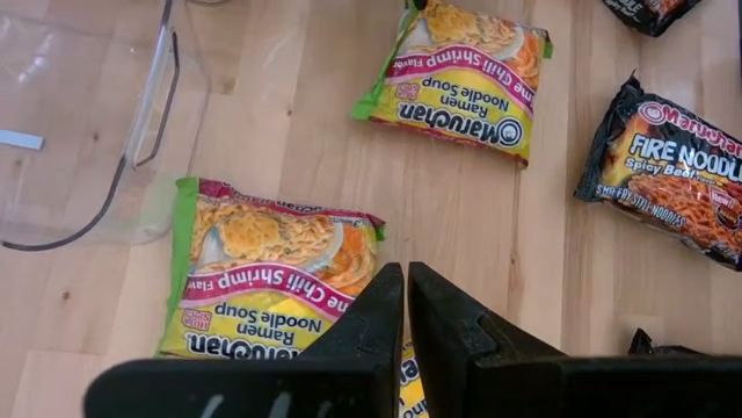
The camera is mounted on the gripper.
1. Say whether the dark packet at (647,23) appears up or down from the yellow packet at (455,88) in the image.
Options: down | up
up
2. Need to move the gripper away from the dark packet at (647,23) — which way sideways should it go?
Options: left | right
left
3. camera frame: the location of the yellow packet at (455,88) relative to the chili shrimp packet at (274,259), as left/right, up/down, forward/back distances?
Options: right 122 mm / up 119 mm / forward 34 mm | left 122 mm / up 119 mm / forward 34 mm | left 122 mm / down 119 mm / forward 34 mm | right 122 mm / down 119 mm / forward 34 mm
right 122 mm / up 119 mm / forward 34 mm
